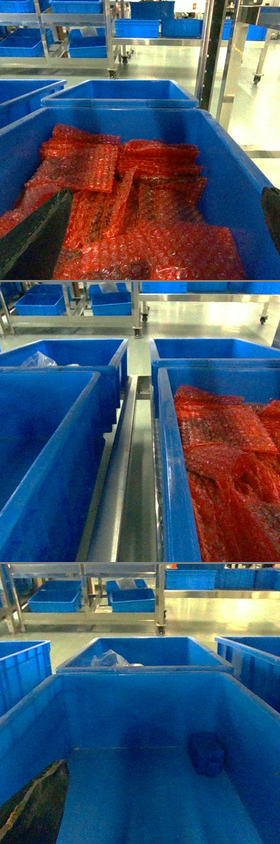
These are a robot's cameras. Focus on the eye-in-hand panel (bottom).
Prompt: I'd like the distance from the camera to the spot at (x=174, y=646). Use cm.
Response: 92.2cm

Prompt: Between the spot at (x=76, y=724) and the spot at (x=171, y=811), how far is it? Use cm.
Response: 24.6cm

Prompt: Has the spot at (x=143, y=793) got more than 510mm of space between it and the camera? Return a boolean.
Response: false

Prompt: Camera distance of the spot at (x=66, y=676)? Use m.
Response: 0.476m

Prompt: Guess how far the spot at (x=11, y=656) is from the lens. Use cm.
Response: 67.1cm

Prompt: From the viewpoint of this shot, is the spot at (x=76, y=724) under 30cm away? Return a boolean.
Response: false

